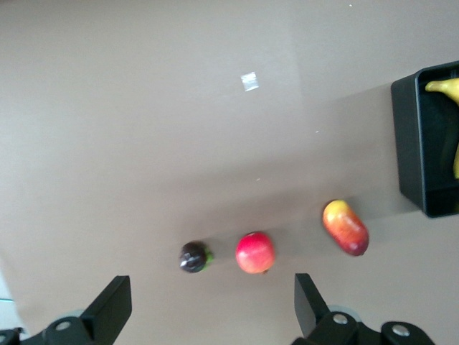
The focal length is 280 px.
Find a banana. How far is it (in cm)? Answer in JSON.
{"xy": [448, 86], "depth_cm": 47.5}
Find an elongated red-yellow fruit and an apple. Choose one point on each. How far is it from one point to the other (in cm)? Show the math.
Elongated red-yellow fruit: at (343, 224), depth ≈ 52.5 cm
Apple: at (255, 254), depth ≈ 53.5 cm
Difference across the image ≈ 17.5 cm
Depth difference = 53.5 - 52.5 = 1.0 cm
Total distance = √(difference across the image² + depth difference²) = √(17.5² + 1.0²) = 17.5 cm
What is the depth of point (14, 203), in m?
0.628
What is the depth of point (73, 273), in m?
0.660
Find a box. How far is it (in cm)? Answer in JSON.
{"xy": [417, 151], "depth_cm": 44.9}
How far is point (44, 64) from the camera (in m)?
0.548
